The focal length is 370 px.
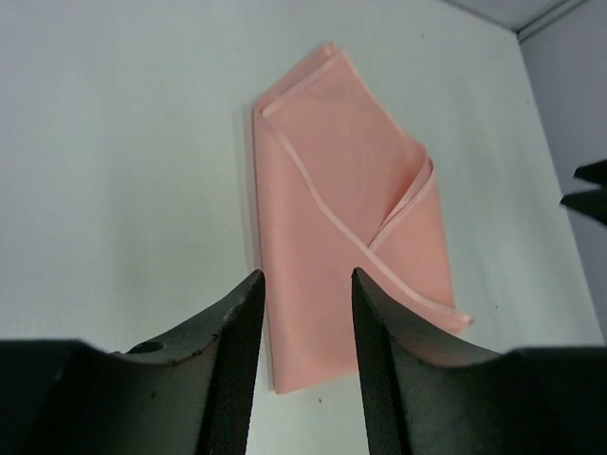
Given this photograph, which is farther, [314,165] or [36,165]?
[314,165]

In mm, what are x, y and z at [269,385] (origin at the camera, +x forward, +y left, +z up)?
(293, 31, -124)

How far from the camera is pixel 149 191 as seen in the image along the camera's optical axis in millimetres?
277

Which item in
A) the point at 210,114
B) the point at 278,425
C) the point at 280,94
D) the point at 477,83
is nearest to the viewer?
the point at 278,425

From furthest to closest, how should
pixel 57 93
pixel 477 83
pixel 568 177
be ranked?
pixel 568 177
pixel 477 83
pixel 57 93

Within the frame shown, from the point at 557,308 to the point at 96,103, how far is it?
2.078 feet

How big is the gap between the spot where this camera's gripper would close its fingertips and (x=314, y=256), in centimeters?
19.1

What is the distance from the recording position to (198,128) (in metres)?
0.31

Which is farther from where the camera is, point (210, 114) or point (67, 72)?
point (210, 114)

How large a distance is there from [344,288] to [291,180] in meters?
0.11

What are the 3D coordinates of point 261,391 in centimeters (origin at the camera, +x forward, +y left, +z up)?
(28.9, 3.7, -12.7)

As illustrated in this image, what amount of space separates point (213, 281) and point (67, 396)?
0.26m

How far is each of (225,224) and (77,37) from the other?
176mm

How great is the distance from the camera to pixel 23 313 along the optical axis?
22.2cm

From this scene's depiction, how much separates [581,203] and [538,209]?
0.30 meters

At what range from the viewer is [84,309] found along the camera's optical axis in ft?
0.79

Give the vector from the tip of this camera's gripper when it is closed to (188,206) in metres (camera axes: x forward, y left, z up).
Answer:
(0.141, 0.092, 0.037)

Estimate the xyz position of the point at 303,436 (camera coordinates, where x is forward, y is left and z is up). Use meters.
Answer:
(0.299, 0.004, -0.168)

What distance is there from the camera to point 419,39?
51.1 cm

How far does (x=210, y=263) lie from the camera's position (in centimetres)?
28.9

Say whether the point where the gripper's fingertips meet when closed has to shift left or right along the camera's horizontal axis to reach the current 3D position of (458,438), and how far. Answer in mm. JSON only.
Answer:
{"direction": "right", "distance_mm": 22}

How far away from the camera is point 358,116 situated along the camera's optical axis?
41.2 cm

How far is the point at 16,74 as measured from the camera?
0.813 feet

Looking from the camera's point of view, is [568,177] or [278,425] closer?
[278,425]

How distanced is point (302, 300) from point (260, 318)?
0.19m

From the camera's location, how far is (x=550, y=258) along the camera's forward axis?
57.2 cm

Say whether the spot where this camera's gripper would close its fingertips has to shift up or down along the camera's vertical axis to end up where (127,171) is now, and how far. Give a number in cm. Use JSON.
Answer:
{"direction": "up", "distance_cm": 6.1}
